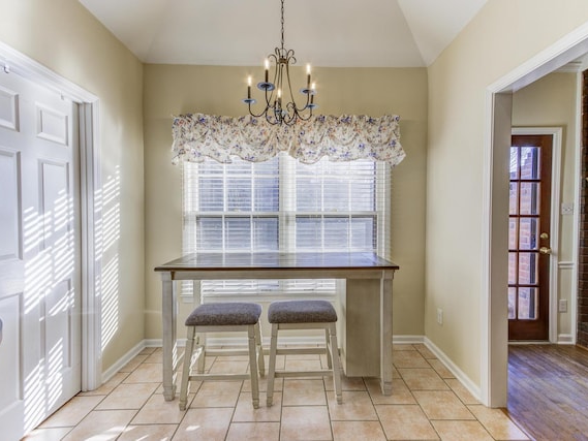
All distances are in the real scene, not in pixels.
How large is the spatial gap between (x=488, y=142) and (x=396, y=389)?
1.79 m

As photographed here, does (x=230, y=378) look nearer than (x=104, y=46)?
Yes

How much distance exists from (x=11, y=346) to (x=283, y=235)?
2047 millimetres

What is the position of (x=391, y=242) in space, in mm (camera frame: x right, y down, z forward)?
(927, 207, 3269)

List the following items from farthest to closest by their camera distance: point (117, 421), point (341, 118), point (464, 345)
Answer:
point (341, 118) → point (464, 345) → point (117, 421)

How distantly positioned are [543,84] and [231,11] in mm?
2919

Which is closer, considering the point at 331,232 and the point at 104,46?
the point at 104,46

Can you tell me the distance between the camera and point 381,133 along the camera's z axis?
3070 mm

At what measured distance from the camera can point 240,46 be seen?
3076 millimetres

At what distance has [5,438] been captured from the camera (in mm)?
1840

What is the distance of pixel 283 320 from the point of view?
7.28 feet

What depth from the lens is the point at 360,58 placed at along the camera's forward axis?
3138 millimetres

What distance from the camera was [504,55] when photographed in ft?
6.57

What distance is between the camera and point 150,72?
3.20 metres

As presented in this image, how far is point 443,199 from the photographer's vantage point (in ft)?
9.41

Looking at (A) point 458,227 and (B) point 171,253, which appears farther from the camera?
(B) point 171,253

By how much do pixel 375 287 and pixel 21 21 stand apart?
256 centimetres

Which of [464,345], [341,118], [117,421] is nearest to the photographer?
[117,421]

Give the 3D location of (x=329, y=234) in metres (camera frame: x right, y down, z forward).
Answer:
(0.34, 0.14, 3.28)

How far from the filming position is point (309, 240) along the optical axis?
3.29 m

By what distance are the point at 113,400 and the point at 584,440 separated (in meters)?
2.85

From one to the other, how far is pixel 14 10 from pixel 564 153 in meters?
4.27

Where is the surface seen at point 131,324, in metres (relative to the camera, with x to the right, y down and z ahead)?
(-1.40, 0.90, 3.02)
